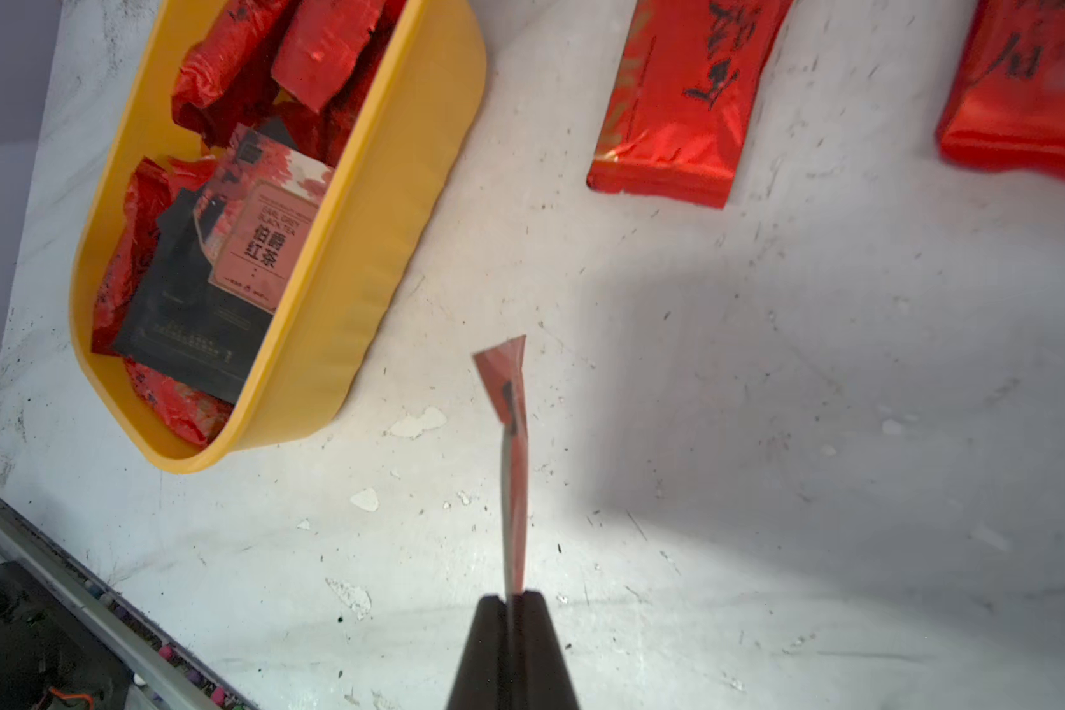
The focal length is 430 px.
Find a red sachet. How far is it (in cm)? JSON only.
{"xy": [673, 131], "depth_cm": 15.8}
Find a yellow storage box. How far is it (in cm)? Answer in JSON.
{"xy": [427, 88], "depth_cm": 16.5}
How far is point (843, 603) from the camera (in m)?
0.137
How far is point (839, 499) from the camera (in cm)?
14.0
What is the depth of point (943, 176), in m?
0.135
